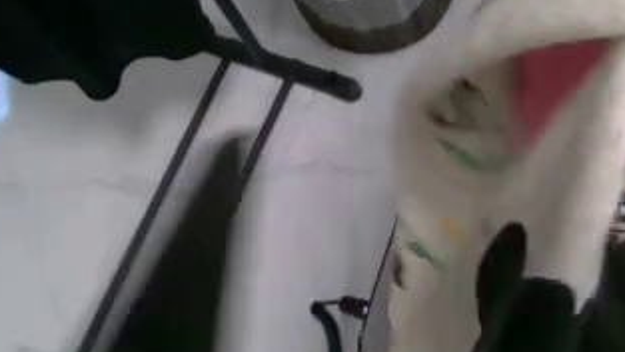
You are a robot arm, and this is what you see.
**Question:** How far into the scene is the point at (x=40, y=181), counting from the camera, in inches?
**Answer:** 51.7 inches

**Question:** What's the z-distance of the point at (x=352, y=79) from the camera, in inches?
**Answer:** 48.3 inches

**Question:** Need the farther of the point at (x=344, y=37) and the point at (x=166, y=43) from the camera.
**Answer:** the point at (x=344, y=37)

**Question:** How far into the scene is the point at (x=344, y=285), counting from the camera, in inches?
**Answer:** 44.4 inches

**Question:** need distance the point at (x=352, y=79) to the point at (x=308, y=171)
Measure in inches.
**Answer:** 7.6 inches

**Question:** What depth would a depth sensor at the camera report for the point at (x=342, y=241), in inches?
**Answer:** 45.5 inches

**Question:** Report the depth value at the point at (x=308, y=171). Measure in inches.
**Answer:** 47.6 inches

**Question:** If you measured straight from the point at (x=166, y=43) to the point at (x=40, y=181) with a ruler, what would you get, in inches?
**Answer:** 22.0 inches

